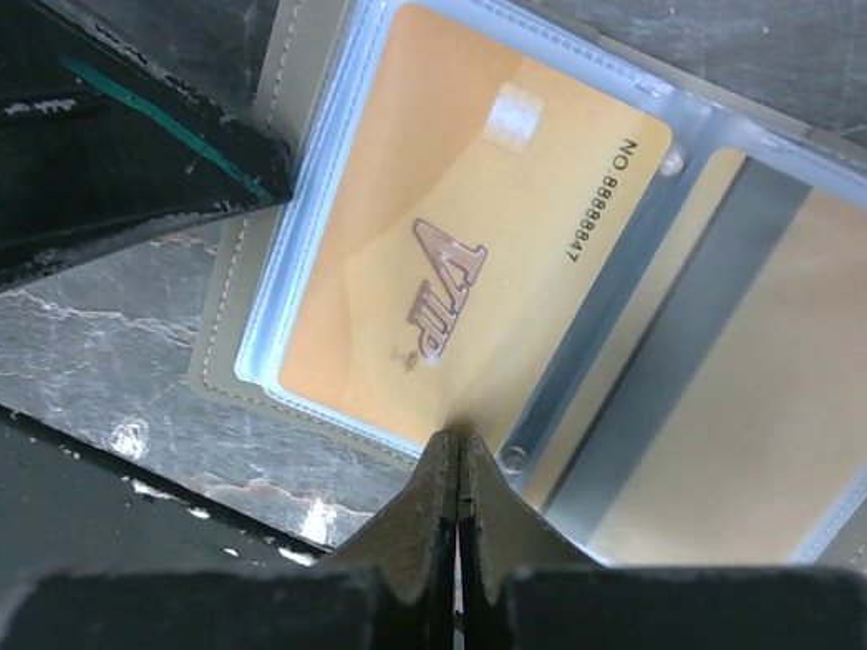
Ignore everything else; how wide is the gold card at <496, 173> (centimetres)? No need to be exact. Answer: 5cm.
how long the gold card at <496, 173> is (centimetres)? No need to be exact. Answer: 8cm.
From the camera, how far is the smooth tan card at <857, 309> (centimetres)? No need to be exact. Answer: 12cm.
